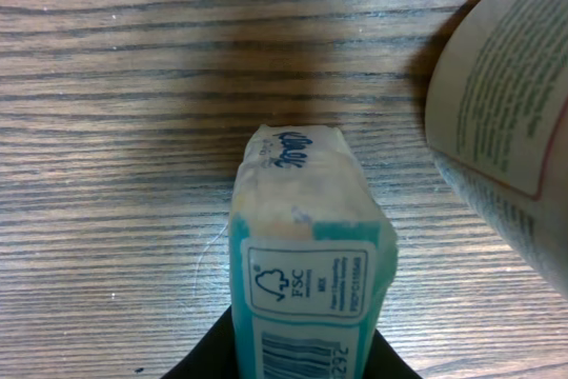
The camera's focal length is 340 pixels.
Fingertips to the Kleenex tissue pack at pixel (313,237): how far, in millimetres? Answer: Estimated at 50mm.
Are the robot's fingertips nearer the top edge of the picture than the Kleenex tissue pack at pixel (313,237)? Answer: No.
